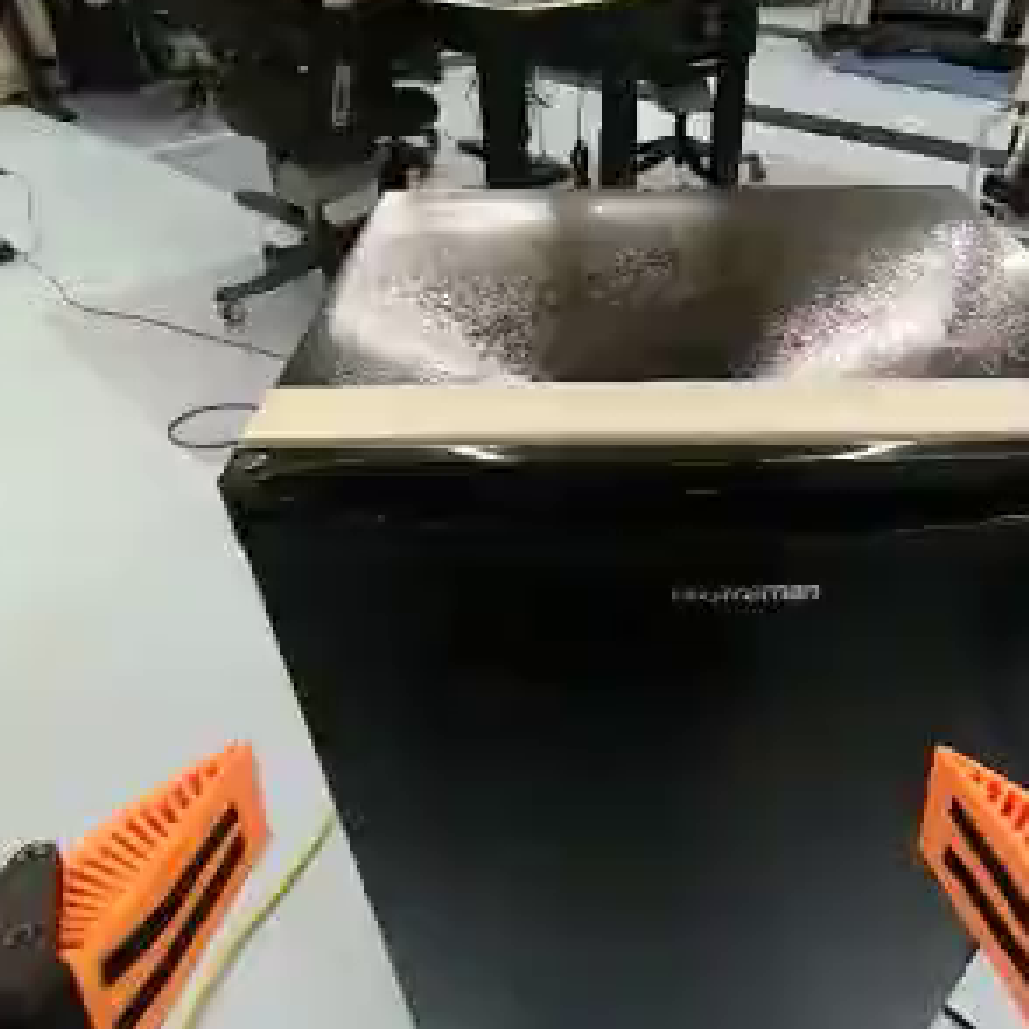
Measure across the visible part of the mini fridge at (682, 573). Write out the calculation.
Physical span ≈ 77.0 cm
Endpoints: (411, 1001), (927, 189)
Span in pixels = √((927 − 411)² + (1001 − 189)²) = 962 px
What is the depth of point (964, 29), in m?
4.635
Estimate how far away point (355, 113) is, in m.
1.998
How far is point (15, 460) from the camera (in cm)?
189.4
